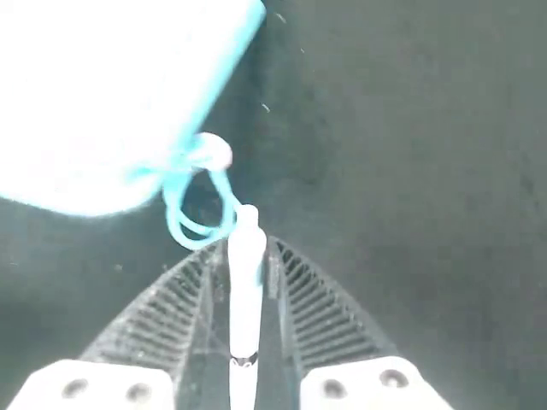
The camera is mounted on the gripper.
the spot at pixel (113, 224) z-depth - 25.2 centimeters
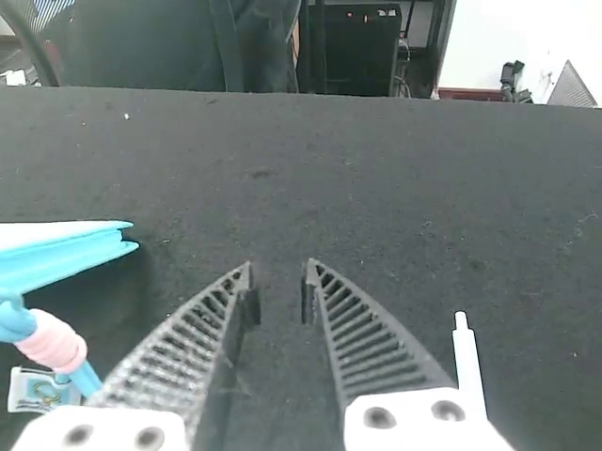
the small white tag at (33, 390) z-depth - 16.9 centimeters
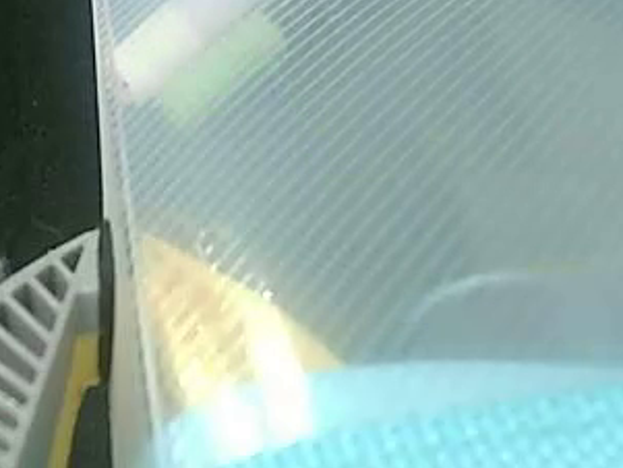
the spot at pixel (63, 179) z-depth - 22.9 centimeters
